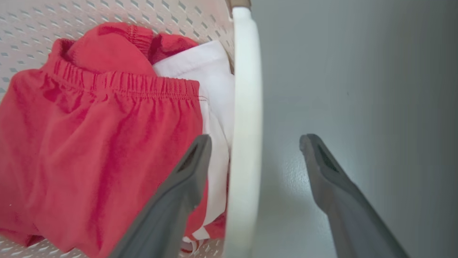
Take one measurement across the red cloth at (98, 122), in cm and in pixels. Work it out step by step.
Physical span ≈ 16.9 cm
Edge pixels: (70, 249), (121, 23)
Apparent span = sqrt((121 - 70)^2 + (249 - 23)^2) = 232 px
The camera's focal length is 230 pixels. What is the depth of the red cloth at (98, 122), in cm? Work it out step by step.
Depth = focal length * physical span / apparent span = 230 * 16.9 / 232 = 16.8 cm
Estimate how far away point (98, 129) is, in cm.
15.8
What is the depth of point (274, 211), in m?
0.21
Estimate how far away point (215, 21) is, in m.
0.16
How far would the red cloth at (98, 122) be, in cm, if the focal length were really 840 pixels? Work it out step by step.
Depth = focal length * physical span / apparent span = 840 * 16.9 / 232 = 61.2 cm
